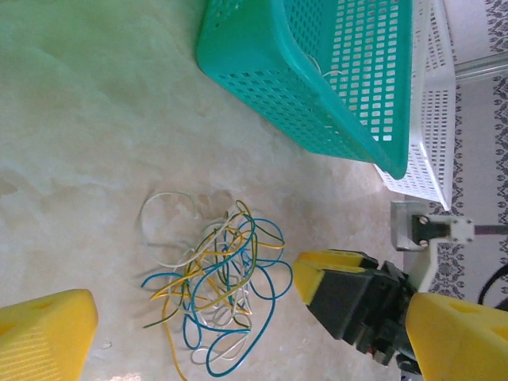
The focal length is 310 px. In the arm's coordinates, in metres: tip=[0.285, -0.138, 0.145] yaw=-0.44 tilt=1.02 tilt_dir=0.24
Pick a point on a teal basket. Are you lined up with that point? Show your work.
Teal basket: at (325, 61)
Going straight down, the gripper lands at: (68, 267)
Error right in the picture: about 0.289 m
Error up in the picture: about 0.241 m
Picture right, in the arm's axes = (cos(yaw), sin(yaw)) = (cos(-0.44), sin(-0.44)) = (0.905, -0.426)
Picture up, in the arm's axes = (-sin(yaw), cos(yaw)) = (0.426, 0.905)
Move = error right * picture right + error up * picture up = 0.289 * (0.905, -0.426) + 0.241 * (0.426, 0.905) = (0.364, 0.095) m
Goal = tip + move = (0.285, -0.138) + (0.364, 0.095) = (0.649, -0.043) m
Distance to move = sqrt(0.364^2 + 0.095^2) = 0.376 m
Lined up (within 0.02 m)? 0.376 >= 0.02, so no
